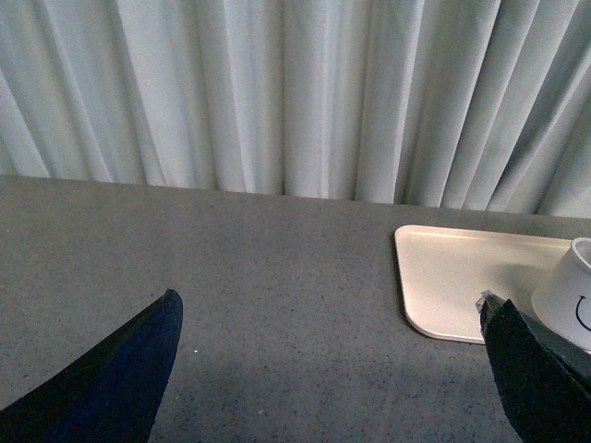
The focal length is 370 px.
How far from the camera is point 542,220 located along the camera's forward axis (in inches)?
24.83

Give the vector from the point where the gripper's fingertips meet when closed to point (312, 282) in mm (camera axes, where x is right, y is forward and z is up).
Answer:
(13, 367, -50)

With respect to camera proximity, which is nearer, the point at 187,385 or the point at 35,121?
the point at 187,385

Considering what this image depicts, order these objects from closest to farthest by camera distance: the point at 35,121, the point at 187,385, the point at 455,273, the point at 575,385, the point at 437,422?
the point at 575,385 < the point at 437,422 < the point at 187,385 < the point at 455,273 < the point at 35,121

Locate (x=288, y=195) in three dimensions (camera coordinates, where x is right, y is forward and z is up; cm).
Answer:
(-1.2, 70.3, 6.0)

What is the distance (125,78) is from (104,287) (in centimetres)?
34.1

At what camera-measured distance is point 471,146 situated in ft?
1.88

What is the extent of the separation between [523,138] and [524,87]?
92mm

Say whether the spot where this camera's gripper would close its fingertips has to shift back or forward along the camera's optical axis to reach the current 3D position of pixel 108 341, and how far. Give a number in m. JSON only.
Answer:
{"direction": "back", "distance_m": 0.024}

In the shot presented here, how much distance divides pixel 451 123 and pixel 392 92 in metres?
0.10

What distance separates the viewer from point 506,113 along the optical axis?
543 millimetres

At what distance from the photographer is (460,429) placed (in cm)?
30.7

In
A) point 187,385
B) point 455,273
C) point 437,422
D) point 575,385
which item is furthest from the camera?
point 455,273

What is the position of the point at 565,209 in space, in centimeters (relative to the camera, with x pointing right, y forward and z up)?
(47.3, 63.7, 3.1)

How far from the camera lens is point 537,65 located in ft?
1.62

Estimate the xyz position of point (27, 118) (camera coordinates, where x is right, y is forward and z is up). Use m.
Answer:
(-0.484, 0.660, 0.196)

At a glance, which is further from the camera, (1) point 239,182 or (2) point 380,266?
(1) point 239,182

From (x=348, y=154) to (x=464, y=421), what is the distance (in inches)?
17.58

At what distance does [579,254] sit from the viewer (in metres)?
0.41

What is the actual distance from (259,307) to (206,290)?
73 mm

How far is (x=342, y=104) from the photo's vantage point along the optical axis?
0.60m

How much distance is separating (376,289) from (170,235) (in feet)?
1.03

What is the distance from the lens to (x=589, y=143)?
0.56m

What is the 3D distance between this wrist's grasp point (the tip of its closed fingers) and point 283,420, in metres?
0.25

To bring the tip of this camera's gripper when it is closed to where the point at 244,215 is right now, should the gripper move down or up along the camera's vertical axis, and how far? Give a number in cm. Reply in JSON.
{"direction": "up", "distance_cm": 4.1}

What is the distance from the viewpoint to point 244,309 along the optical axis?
424mm

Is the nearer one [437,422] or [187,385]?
[437,422]
